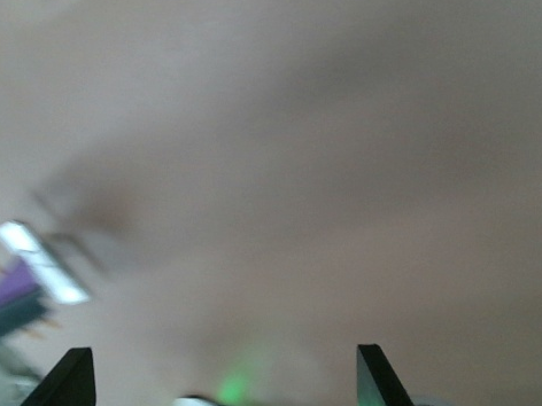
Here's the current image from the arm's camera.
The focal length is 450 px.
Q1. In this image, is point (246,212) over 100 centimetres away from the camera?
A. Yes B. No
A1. B

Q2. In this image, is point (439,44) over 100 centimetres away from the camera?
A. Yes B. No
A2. B

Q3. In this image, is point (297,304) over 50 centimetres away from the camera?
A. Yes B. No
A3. A

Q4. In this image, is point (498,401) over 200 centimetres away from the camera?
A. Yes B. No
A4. B

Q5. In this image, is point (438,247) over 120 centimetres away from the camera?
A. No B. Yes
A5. A

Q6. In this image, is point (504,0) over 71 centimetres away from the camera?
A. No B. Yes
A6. A

